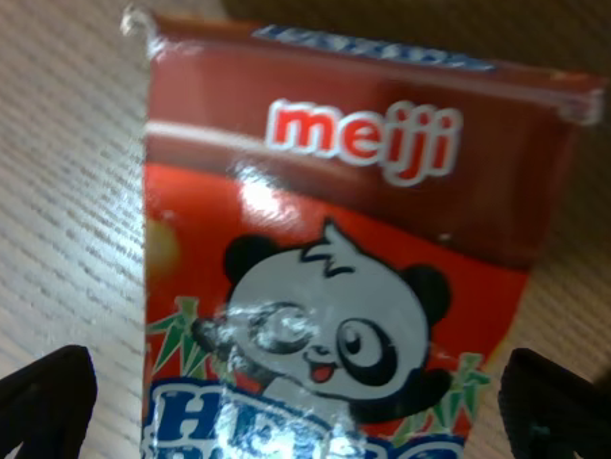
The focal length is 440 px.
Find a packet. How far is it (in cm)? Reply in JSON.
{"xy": [358, 159], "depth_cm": 5.7}
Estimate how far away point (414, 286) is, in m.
0.061
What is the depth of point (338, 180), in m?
0.058
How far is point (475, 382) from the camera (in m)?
0.066
